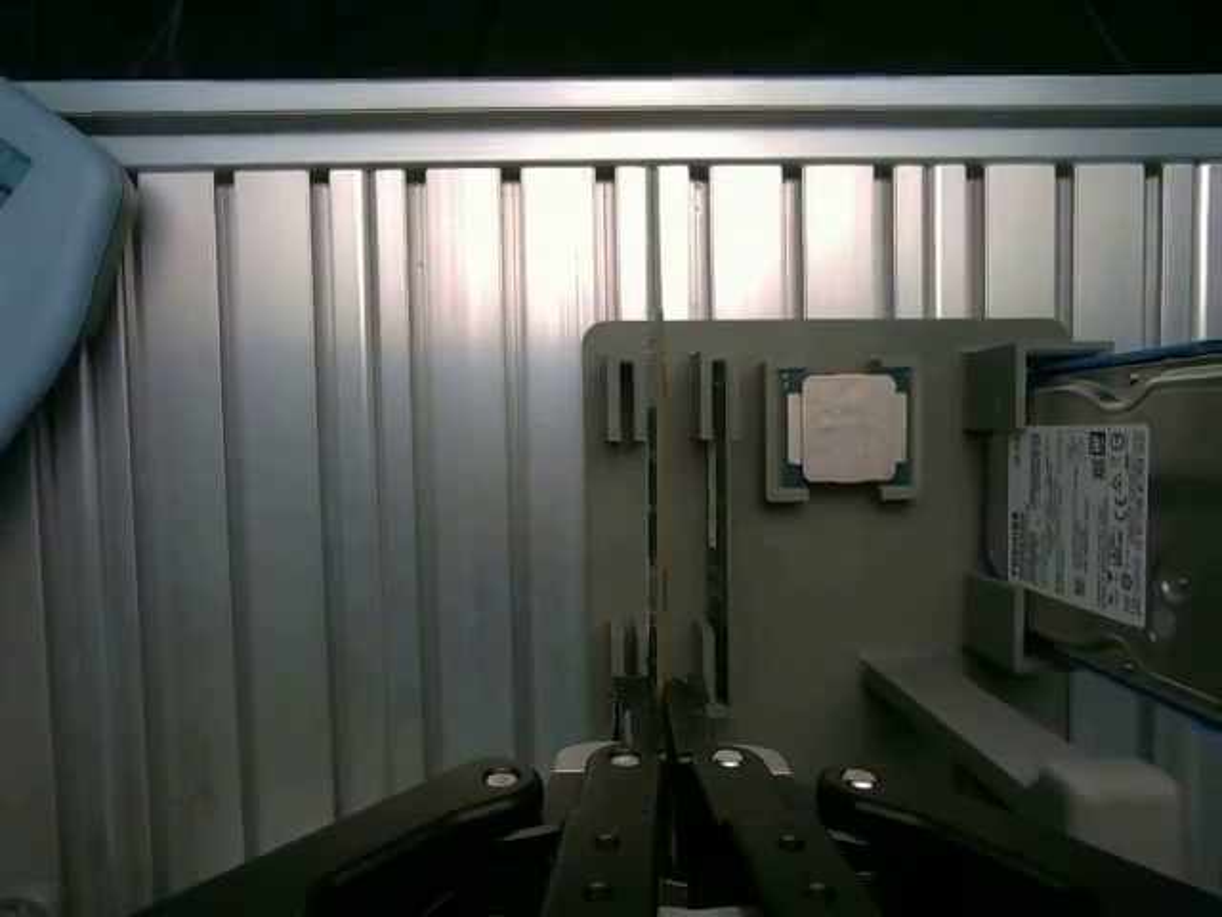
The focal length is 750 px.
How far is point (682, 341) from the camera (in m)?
0.313
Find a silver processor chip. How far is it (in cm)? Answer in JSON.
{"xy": [852, 423], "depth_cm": 30.0}
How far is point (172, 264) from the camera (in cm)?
31.2
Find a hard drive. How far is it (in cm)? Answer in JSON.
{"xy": [1089, 518], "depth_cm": 24.6}
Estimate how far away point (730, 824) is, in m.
0.089
